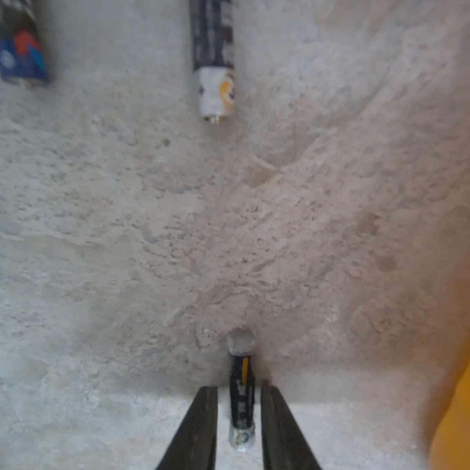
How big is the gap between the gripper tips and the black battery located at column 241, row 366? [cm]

My estimate: 1.7 centimetres.

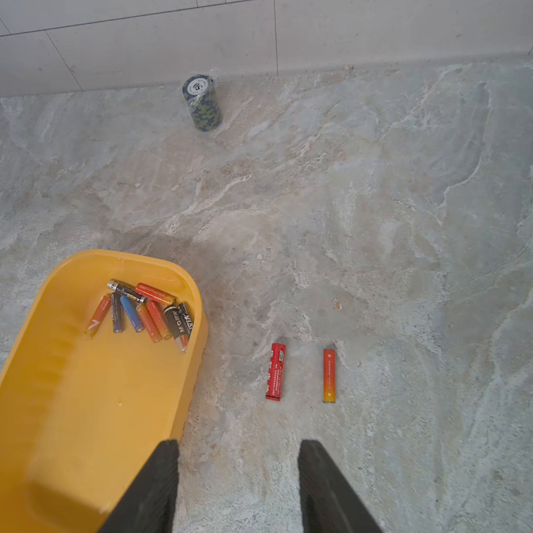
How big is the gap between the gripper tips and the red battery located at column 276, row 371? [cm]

My estimate: 18.4 centimetres.

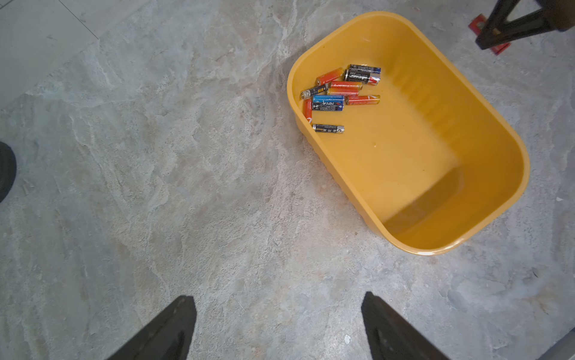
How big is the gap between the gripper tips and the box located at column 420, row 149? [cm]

My estimate: 26.4 centimetres.

